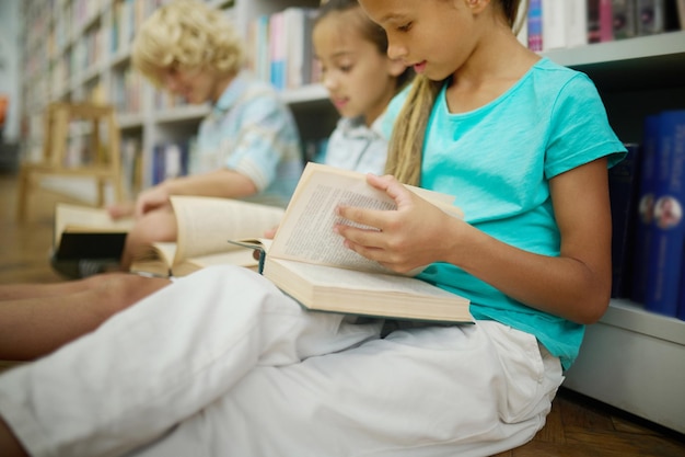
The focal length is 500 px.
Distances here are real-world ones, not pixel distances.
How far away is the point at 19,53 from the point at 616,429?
8.40 metres

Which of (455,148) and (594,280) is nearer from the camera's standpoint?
(594,280)

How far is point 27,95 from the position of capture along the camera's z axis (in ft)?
21.7

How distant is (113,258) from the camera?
111 centimetres

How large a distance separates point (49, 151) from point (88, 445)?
3051mm

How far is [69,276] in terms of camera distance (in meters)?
1.23

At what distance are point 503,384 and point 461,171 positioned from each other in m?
0.27

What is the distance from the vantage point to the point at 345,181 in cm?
48

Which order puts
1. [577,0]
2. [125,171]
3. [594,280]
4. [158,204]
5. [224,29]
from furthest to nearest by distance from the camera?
[125,171], [224,29], [158,204], [577,0], [594,280]

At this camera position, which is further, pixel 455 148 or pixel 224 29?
pixel 224 29

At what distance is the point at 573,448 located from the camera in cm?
59

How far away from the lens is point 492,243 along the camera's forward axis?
529mm

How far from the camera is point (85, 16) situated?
11.9ft

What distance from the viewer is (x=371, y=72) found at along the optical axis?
103 cm

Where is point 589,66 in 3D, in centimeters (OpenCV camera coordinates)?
(35, -23, 70)

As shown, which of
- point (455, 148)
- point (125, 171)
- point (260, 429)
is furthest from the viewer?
point (125, 171)

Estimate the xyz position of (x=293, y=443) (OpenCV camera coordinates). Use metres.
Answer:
(-0.04, 0.19, 0.44)

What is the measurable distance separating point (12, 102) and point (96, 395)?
321 inches

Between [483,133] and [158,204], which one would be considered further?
[158,204]

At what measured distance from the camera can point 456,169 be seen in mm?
655

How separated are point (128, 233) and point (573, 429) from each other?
35.3 inches

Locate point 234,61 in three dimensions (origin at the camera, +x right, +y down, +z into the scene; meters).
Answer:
(-0.31, -0.48, 1.45)

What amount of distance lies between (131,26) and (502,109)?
2.59 meters
